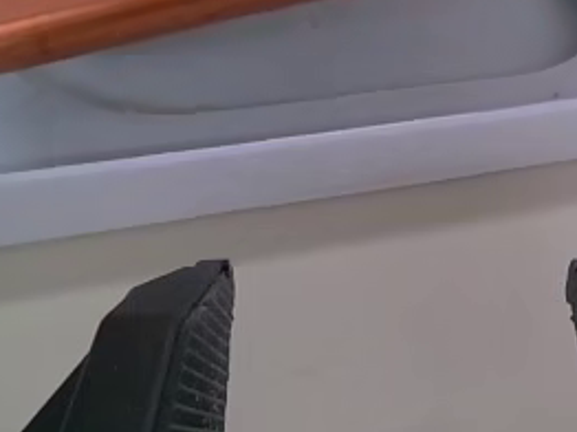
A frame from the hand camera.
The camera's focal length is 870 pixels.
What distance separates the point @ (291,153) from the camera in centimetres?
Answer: around 15.3 centimeters
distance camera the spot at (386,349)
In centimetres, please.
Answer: around 14.6 centimeters
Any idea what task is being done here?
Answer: Not clear from this frame; the gripper is open and isn't holding anything visible.
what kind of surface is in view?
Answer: plain cream or off-white surface
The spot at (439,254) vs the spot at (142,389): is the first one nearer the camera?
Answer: no
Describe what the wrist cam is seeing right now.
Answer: Black ribbed gripper fingers over a plain cream surface, with a white raised edge, a recessed grey-white area and part of an orange-brown object at the top.
